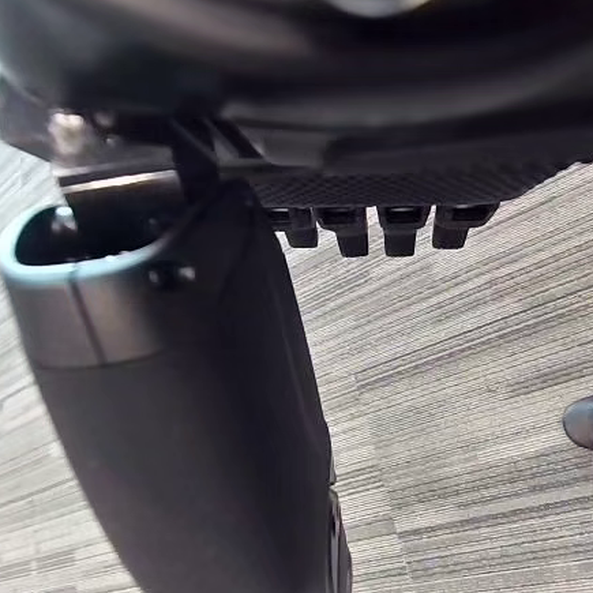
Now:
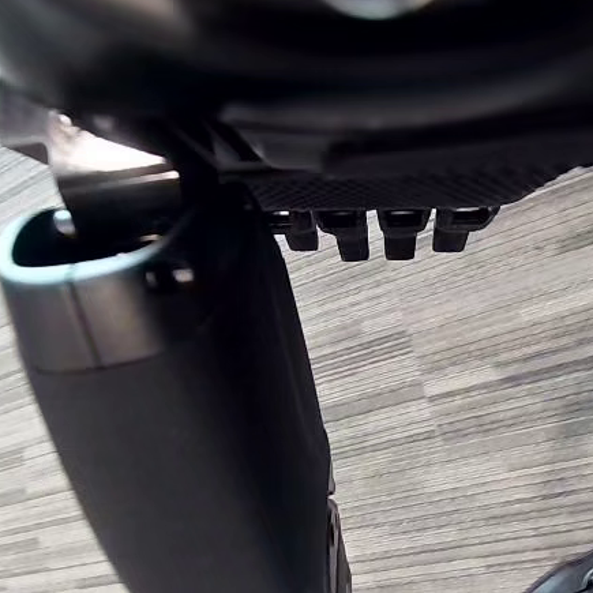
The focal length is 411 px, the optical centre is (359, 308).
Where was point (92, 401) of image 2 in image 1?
on the gripper
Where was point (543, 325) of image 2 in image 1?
[515, 456]
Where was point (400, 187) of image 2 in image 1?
on the gripper
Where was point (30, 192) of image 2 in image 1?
hidden
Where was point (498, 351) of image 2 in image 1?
[474, 479]
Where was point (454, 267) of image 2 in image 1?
[431, 394]
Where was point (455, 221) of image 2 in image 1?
on the gripper
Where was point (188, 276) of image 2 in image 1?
on the gripper
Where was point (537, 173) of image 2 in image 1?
on the gripper
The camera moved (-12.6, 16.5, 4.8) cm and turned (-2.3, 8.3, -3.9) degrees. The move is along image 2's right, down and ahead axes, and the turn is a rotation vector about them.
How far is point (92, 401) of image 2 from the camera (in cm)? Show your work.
Match in image 1: it moves with the camera, so can't triangulate
Estimated depth ≈ 4.8 cm
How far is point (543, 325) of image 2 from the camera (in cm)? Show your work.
Match in image 1: (515, 456)
Lens distortion: small
With the camera's turn undone = (515, 456) rotated by (2.3, -8.3, 3.9) degrees = (439, 440)
Parallax in y = 440 - 325 = 115 px
Pixels from centre = 440 - 308 = 132 px
Depth = (focal length · move down - pixels from centre · move ahead) / parallax = (411 · 16.5 - 132 · 4.8) / 115 = (6781.5 - 633.6) / 115 = 6147.9 / 115 = 53.5 cm
